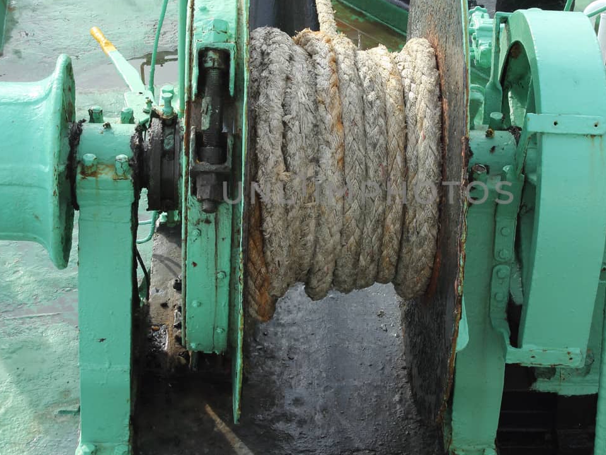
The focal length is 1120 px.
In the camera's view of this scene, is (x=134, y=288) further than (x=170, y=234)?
No

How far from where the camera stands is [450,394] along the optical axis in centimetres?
356

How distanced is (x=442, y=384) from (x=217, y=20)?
50.3 inches

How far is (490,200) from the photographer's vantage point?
323 centimetres

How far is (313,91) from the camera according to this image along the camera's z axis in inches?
124

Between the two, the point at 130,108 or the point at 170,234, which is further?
the point at 170,234

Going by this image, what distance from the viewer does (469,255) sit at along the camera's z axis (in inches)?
131

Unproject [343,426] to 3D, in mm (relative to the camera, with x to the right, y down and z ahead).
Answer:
(134, 657, 3726)

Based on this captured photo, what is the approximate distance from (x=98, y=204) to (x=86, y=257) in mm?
179

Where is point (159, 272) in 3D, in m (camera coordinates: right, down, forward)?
(-0.54, 0.17, 4.28)

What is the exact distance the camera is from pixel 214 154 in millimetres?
2911

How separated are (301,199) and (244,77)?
424 mm

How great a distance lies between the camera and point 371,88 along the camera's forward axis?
323 cm

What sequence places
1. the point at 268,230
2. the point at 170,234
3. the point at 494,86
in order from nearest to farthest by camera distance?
the point at 268,230 < the point at 494,86 < the point at 170,234

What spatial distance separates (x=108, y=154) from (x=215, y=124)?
1.62 ft

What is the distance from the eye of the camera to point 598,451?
11.3ft

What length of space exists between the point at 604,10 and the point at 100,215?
1.85m

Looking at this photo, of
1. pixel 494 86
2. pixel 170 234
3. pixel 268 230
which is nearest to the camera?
pixel 268 230

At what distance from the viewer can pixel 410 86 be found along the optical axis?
130 inches

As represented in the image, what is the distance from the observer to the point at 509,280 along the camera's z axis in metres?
3.35

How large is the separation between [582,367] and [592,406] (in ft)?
0.70

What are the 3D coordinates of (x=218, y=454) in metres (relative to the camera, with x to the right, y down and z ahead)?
(-0.27, 0.72, 3.60)
